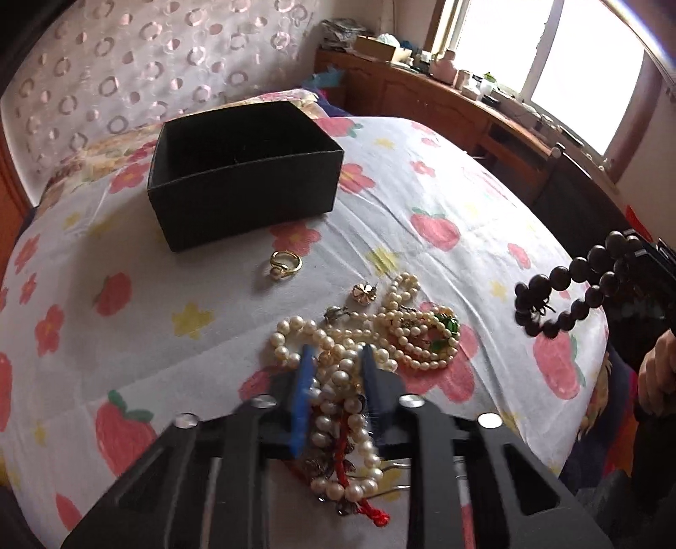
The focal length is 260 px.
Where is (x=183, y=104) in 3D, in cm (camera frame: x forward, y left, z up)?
(125.8, 110.0, 130.4)

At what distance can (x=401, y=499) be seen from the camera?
3.90 inches

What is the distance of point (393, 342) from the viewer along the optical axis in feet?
0.486

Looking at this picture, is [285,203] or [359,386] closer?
[359,386]

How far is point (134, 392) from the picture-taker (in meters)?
0.104

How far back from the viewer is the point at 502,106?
3.393 feet

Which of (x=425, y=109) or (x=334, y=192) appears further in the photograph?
(x=425, y=109)

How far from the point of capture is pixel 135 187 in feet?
0.632

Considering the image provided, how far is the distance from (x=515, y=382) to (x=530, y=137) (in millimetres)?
1303

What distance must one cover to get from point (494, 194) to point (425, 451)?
1.115ft

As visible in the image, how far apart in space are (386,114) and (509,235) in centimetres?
154.2

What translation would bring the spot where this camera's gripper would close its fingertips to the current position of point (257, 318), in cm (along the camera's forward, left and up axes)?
(1.4, 4.6, 1.7)

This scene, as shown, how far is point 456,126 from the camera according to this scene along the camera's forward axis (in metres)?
1.067

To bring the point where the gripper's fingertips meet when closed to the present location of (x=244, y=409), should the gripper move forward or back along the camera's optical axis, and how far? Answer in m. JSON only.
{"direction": "back", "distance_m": 0.061}

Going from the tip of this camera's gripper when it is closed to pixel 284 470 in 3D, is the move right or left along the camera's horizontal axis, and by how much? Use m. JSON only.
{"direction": "left", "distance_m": 0.025}

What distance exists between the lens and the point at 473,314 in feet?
0.561

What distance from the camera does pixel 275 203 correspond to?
167 millimetres

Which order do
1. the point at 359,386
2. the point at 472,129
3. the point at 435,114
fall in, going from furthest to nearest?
the point at 435,114 → the point at 472,129 → the point at 359,386

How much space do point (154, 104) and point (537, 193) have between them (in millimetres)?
2176

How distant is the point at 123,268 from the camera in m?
0.144

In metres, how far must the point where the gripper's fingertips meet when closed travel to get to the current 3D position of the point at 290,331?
0.030

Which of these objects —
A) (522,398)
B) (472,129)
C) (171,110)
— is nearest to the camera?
(522,398)

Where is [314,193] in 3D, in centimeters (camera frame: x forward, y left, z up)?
(17.6, 1.7, 6.7)

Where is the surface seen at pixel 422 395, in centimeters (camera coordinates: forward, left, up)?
(13.4, -4.9, -6.2)

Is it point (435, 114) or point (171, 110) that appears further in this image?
point (171, 110)

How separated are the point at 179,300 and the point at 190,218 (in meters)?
0.052

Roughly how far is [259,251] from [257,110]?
153 mm
